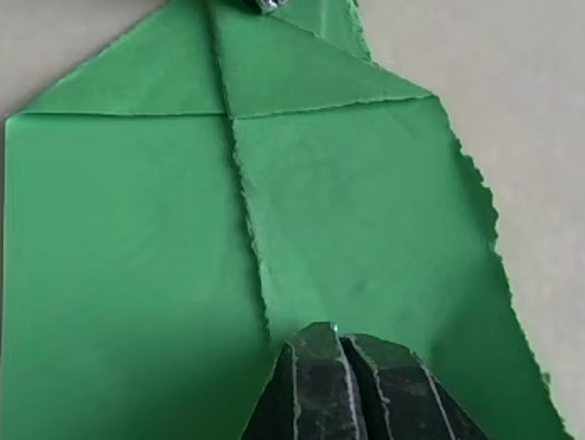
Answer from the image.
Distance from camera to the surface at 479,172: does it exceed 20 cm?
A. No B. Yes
A.
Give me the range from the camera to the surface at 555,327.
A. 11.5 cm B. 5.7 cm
A.
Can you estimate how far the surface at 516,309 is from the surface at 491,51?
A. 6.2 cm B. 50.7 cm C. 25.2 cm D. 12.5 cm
A.
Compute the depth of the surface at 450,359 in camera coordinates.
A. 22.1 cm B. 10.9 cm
B.
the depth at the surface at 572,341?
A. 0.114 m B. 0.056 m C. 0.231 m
A.
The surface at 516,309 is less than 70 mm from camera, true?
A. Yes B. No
B.
